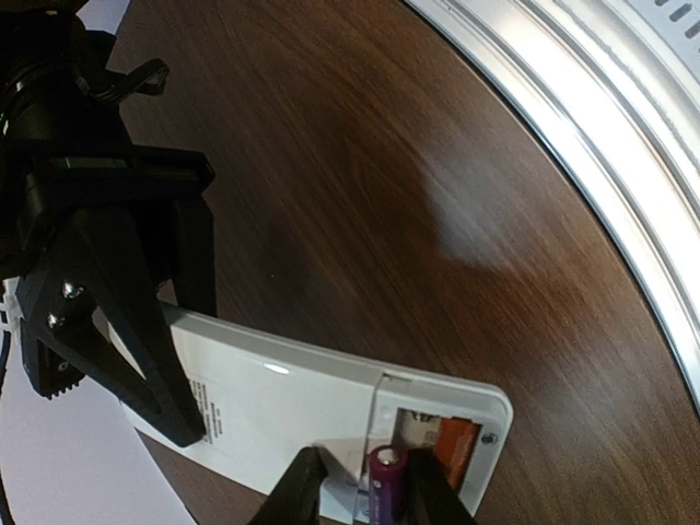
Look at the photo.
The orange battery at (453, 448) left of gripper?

No

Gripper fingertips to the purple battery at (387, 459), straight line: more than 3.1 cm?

No

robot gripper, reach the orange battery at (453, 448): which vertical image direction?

up

